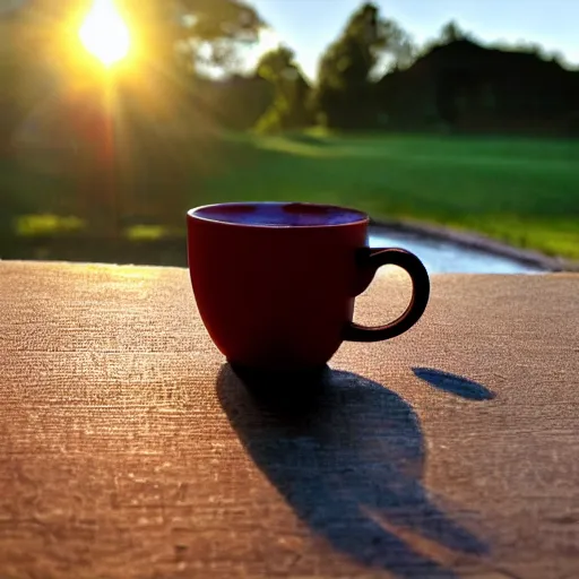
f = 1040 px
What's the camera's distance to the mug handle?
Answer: 20.0 in
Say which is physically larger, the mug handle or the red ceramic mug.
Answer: the red ceramic mug
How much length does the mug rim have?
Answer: 3.6 in
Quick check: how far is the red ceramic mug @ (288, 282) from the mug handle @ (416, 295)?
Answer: 2.6 in
